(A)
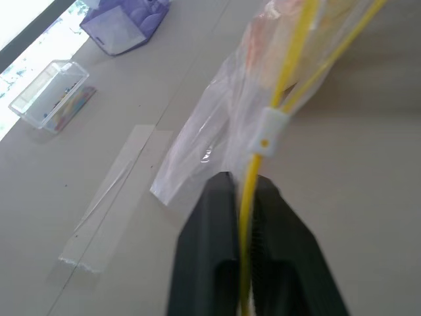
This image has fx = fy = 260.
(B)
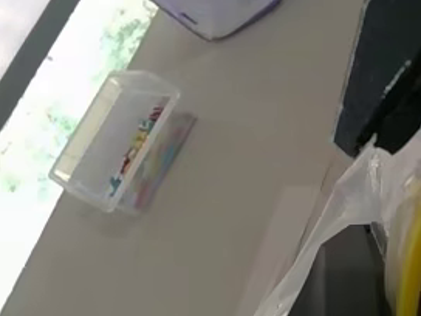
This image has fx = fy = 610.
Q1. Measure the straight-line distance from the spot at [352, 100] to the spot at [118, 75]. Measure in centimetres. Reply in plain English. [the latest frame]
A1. The direct distance between the spot at [352, 100] and the spot at [118, 75] works out to 45.8 centimeters.

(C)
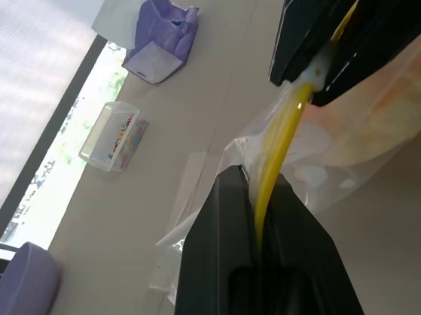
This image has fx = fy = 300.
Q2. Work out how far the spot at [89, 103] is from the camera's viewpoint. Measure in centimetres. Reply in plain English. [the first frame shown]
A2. Relative to the camera, the spot at [89, 103] sits at a depth of 36.6 centimeters.

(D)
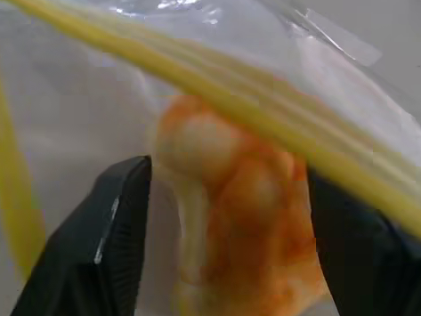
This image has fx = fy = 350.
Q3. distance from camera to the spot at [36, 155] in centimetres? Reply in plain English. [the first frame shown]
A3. The spot at [36, 155] lies at roughly 35.7 centimeters from the camera.

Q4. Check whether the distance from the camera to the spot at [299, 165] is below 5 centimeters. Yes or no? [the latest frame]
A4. No

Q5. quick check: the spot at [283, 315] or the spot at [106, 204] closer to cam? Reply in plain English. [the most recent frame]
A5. The spot at [283, 315] and the spot at [106, 204] differ in depth, and the closer of them is the spot at [106, 204].

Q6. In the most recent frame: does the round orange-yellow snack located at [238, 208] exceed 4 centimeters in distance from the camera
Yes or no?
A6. Yes

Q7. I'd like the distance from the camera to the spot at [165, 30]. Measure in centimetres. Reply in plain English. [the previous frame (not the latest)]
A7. The z-distance from the camera to the spot at [165, 30] is 41.8 centimeters.

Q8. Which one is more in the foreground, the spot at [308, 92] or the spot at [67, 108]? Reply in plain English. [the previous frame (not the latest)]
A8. Between the spot at [308, 92] and the spot at [67, 108], the one that comes first in depth is the spot at [308, 92].

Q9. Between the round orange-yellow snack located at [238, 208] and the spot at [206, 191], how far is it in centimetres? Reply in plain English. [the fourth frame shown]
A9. The spot at [206, 191] and the round orange-yellow snack located at [238, 208] are 1.1 centimeters apart.

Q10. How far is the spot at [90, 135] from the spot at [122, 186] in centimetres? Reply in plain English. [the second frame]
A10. The real-world distance between the spot at [90, 135] and the spot at [122, 186] is approximately 8.5 centimeters.

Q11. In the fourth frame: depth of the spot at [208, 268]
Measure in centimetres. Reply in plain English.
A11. The camera sees the spot at [208, 268] at a depth of 9.7 centimeters.

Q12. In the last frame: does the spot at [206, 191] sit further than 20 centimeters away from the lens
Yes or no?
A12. No

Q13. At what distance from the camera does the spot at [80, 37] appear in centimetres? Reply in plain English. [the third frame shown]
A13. In camera coordinates, the spot at [80, 37] has a depth of 78.0 centimeters.

